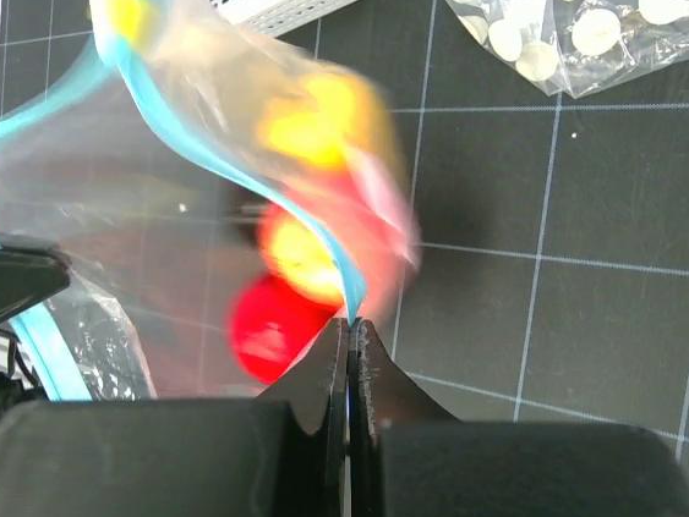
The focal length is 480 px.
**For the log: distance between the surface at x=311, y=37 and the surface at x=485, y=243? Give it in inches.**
9.8 in

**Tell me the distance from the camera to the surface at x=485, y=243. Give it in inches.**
14.5 in

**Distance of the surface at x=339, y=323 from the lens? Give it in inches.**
5.2 in

